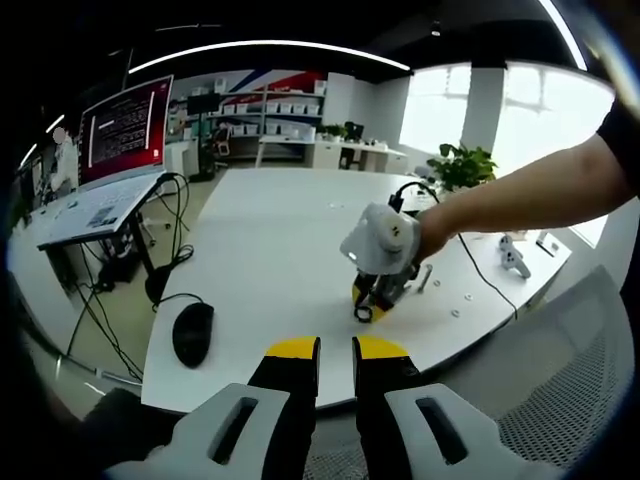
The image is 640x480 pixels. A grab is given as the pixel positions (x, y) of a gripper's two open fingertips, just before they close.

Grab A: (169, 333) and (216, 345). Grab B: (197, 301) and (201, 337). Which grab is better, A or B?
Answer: A

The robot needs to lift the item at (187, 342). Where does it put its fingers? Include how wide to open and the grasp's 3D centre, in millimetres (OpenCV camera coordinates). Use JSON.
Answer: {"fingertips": [[171, 339], [216, 336]], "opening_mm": 81, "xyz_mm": [-209, 145, 246]}

